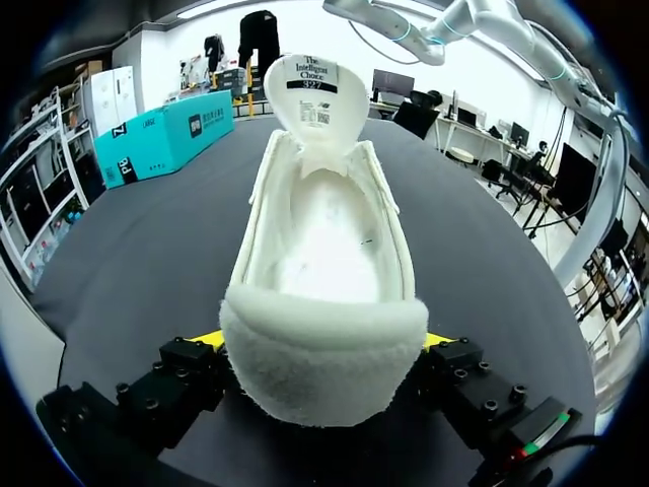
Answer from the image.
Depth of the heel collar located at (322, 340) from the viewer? The heel collar located at (322, 340) sits about 0.047 m away.
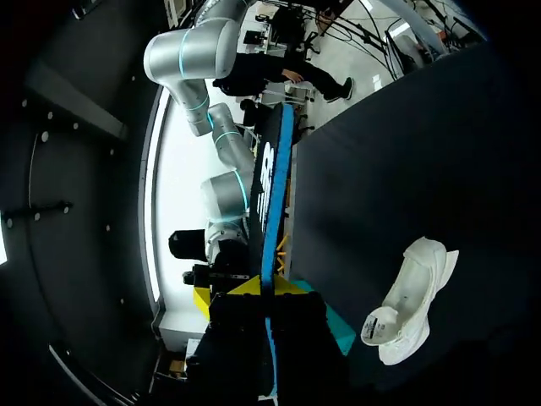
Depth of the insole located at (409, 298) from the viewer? The insole located at (409, 298) sits about 0.219 m away.
